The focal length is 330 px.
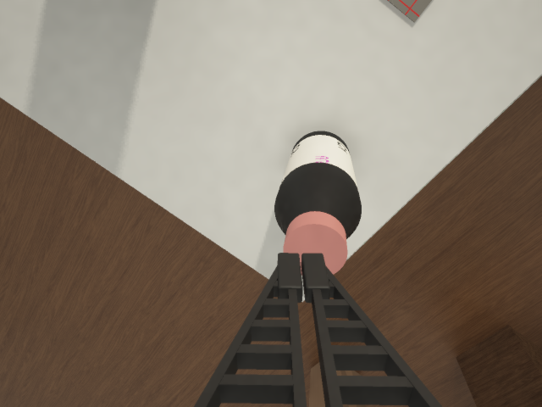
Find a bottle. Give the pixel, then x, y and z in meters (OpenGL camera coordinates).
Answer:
[318,199], at (0.024, 0.002, -0.169)

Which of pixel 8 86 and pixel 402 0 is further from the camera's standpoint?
pixel 8 86

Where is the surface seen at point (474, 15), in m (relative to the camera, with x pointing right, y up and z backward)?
(0.139, 0.128, -0.226)

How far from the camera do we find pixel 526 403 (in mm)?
1028

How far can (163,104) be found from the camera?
0.284 m

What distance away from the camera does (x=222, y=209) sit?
0.319 m

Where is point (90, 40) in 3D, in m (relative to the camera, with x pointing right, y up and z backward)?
(-0.148, 0.134, -0.271)

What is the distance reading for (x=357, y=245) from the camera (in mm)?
313

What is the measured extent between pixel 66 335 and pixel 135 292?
53.2cm

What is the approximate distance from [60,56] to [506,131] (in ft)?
3.617

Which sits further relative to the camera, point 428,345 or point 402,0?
point 428,345

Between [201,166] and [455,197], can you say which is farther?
[455,197]

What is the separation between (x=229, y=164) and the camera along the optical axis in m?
0.298

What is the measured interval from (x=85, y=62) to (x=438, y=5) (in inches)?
10.92

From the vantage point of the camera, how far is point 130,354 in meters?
1.632

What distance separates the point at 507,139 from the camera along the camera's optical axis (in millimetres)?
970

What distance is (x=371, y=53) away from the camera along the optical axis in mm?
245

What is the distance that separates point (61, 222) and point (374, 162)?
1.436 metres
